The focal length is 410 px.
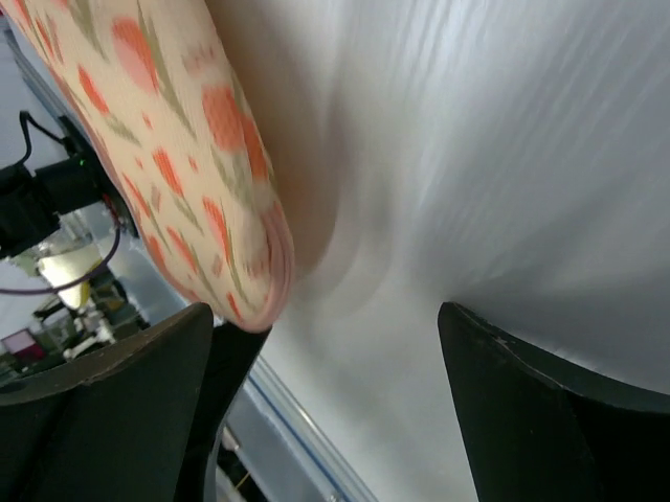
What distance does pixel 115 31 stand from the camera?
13.9cm

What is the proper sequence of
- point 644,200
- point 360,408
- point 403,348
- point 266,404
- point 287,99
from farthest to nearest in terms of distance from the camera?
point 266,404 > point 360,408 > point 403,348 > point 287,99 > point 644,200

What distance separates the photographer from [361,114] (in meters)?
0.14

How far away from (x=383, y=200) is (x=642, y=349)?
8.7cm

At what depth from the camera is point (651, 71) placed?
2.94 inches

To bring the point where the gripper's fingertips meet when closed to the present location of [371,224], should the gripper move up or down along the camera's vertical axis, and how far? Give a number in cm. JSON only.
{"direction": "up", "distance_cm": 3.2}

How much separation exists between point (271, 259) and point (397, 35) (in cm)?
8.6

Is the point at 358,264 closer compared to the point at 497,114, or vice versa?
the point at 497,114

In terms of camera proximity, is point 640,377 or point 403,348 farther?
point 403,348

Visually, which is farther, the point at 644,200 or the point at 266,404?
the point at 266,404

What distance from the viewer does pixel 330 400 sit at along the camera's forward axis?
289 millimetres

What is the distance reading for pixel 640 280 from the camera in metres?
0.09

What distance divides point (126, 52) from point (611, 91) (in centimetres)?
14.7

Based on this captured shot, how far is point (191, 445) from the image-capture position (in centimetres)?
21.7

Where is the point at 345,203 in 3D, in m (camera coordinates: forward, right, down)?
(0.165, 0.004, -0.020)

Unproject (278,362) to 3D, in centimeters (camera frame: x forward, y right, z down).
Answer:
(34.2, -4.7, 9.0)

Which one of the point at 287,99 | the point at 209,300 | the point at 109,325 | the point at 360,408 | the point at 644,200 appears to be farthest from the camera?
the point at 109,325

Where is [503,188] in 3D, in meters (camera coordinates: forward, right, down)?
(0.109, 0.045, -0.018)

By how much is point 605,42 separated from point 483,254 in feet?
0.21

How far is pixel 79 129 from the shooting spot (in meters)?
0.52

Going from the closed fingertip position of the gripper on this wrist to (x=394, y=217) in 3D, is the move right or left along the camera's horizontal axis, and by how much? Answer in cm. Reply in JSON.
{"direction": "right", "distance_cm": 2.5}

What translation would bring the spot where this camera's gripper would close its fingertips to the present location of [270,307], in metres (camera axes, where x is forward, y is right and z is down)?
(0.022, -0.023, 0.002)

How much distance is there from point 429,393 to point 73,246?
1.01 m

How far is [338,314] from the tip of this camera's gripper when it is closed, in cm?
6.8

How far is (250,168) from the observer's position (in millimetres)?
137

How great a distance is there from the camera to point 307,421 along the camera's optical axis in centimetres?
35.8

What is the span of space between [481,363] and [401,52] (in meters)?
0.09
